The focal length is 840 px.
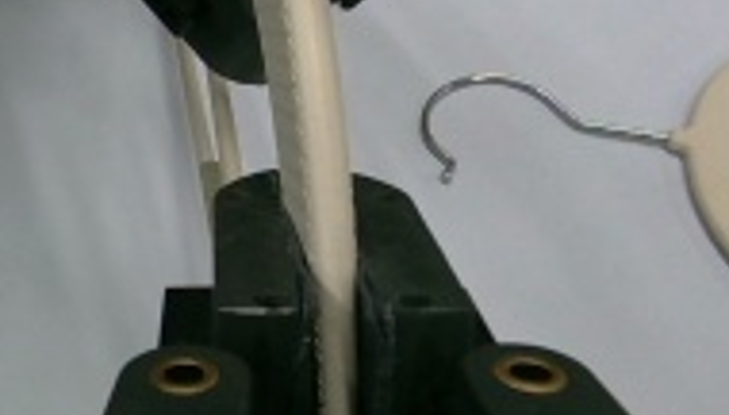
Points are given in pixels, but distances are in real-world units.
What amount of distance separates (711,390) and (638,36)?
0.140 meters

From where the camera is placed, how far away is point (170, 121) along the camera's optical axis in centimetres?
28.6

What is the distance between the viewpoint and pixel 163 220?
0.256 metres

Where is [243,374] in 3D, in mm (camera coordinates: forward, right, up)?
(71, -10, -14)

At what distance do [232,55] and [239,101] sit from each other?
0.440 feet

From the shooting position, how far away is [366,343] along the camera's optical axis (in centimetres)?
8.4

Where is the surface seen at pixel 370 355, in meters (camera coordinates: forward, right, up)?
(0.082, 0.000, -0.014)

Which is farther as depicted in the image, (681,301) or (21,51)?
(21,51)

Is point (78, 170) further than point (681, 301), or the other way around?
point (78, 170)

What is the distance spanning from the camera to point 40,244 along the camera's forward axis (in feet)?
0.820

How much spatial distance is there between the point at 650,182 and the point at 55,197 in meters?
0.187

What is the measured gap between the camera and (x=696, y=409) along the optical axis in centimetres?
22.3

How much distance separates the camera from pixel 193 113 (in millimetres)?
282

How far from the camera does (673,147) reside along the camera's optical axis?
27.8 centimetres

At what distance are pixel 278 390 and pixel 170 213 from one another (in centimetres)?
18.9

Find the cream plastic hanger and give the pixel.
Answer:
(305, 78)

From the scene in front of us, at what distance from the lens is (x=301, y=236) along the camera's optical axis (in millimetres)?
90

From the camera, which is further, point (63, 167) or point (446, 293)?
point (63, 167)
